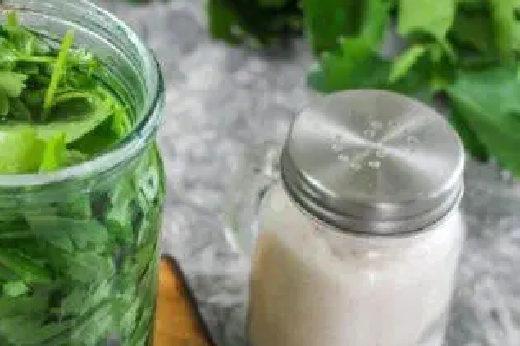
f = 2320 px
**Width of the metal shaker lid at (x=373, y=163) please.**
Just about 48 mm.

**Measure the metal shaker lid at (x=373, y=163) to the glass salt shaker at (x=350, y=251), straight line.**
About 25 mm, straight-line.

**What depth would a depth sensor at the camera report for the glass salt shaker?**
Depth: 623 mm.

